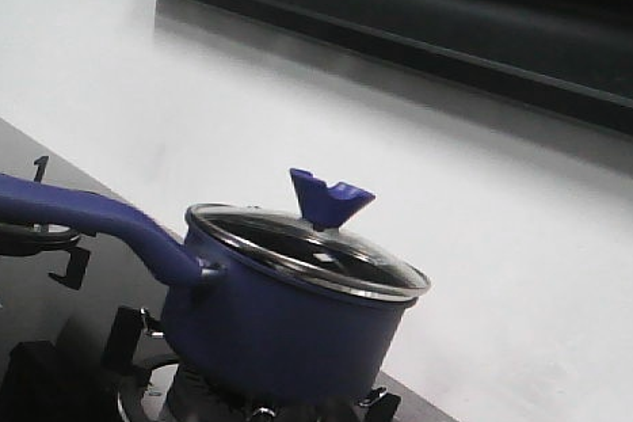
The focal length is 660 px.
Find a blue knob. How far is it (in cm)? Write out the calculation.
Pixel: (331, 202)
Edges: (318, 229), (331, 186)
Apparent size = sqrt((331 - 318)^2 + (229 - 186)^2) = 45 px
Physical size: about 3.2 cm
Distance = focal length * physical size / apparent size = 660 * 3.2 / 45 = 46.9 cm
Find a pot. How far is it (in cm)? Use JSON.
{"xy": [283, 327], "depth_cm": 39.2}
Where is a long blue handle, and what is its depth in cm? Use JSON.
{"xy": [19, 202], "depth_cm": 28.9}
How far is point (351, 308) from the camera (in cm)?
39.7
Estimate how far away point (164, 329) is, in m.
0.438
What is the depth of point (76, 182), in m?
1.014
